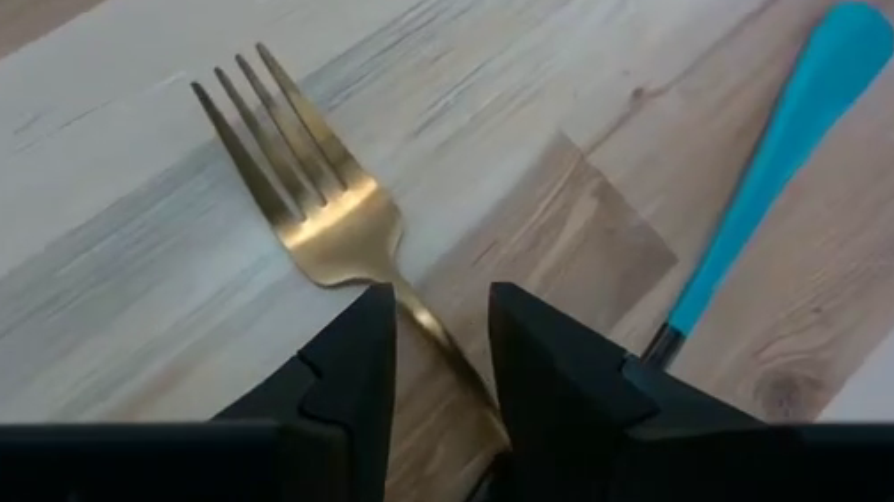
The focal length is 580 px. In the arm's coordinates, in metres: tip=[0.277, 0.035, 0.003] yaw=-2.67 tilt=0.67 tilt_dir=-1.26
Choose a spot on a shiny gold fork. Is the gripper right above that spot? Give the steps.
Shiny gold fork: pixel (316, 199)
Going straight down, the gripper lands at: (430, 318)
Gap right in the picture ≈ -0.024 m
Gap up in the picture ≈ 0.025 m
Picture right, in the arm's axes = (cos(yaw), sin(yaw)) = (cos(-2.67), sin(-2.67)) = (-0.891, -0.454)
Picture up, in the arm's axes = (-sin(yaw), cos(yaw)) = (0.454, -0.891)
Move = gap right · picture right + gap up · picture up = -0.024 · (-0.891, -0.454) + 0.025 · (0.454, -0.891) = (0.033, -0.011) m
Goal = tip + move = (0.277, 0.035) + (0.033, -0.011) = (0.310, 0.024) m
Distance to move = √(0.033² + (-0.011)²) = 0.035 m
Lined up (within 0.02 m)? 0.035 ≥ 0.02, so no
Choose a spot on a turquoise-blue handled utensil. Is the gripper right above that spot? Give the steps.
Turquoise-blue handled utensil: pixel (767, 151)
Going straight down, the gripper lands at: (430, 318)
Gap right in the picture ≈ 0.087 m
Gap up in the picture ≈ 0.042 m
Picture right, in the arm's axes = (cos(yaw), sin(yaw)) = (cos(-2.67), sin(-2.67)) = (-0.891, -0.454)
Picture up, in the arm's axes = (-sin(yaw), cos(yaw)) = (0.454, -0.891)
Move = gap right · picture right + gap up · picture up = 0.087 · (-0.891, -0.454) + 0.042 · (0.454, -0.891) = (-0.058, -0.077) m
Goal = tip + move = (0.277, 0.035) + (-0.058, -0.077) = (0.219, -0.042) m
Distance to move = √((-0.058)² + (-0.077)²) = 0.096 m
Lined up (within 0.02 m)? 0.096 ≥ 0.02, so no
